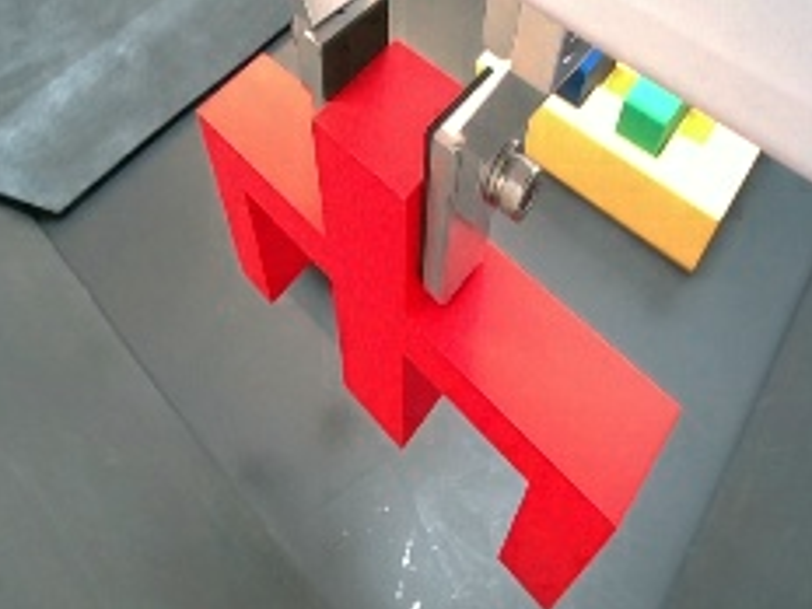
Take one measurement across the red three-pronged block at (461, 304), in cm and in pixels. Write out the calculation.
Actual size ≈ 15.5 cm
Edges: (252, 67), (632, 497)
Size in the image = √((632 − 252)² + (497 − 67)²) = 574 px
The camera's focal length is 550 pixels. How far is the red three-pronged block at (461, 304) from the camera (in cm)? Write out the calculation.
Depth = focal length × actual size ÷ size in the image = 550 × 15.5 ÷ 574 = 14.9 cm
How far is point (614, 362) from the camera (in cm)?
13.7
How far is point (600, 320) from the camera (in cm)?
44.6
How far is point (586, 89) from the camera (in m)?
0.467
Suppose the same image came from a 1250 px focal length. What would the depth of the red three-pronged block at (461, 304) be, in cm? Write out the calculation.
Depth = focal length × actual size ÷ size in the image = 1250 × 15.5 ÷ 574 = 33.8 cm
